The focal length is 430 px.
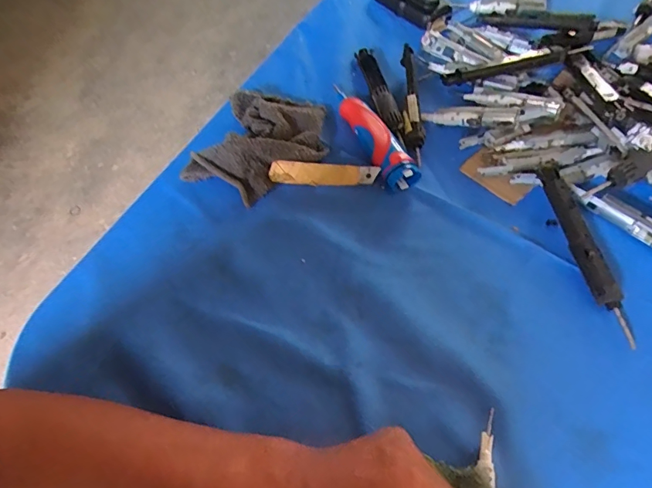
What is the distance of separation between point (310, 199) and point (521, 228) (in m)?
0.204

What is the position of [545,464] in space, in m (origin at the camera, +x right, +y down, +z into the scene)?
(0.158, 0.158, 0.311)

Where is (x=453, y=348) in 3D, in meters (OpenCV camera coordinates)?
(0.106, 0.087, 0.361)

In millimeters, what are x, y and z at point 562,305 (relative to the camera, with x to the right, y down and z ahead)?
(202, 53, 372)

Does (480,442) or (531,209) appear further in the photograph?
(531,209)

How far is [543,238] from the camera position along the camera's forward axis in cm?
40.3

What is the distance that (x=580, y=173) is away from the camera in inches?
16.45

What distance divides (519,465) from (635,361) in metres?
0.130

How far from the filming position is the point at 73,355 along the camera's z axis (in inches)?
14.92

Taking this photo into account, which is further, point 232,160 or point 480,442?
point 232,160

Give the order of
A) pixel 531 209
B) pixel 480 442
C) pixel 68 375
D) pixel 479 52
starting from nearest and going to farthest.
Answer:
pixel 480 442 < pixel 68 375 < pixel 531 209 < pixel 479 52

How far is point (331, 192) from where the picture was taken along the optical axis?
44.2 cm

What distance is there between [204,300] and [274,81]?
0.944 ft

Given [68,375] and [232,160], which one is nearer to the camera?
[68,375]

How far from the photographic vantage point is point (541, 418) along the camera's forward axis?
1.072 feet

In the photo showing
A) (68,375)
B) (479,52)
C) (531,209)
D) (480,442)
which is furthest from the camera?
(479,52)

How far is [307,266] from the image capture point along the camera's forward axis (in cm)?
40.3

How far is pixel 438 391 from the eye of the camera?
0.342 m

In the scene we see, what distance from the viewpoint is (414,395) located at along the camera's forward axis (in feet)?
1.121

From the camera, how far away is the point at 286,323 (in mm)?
376

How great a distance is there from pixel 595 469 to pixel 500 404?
0.073m

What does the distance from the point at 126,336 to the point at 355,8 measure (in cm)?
49.1

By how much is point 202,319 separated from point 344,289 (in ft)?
0.422
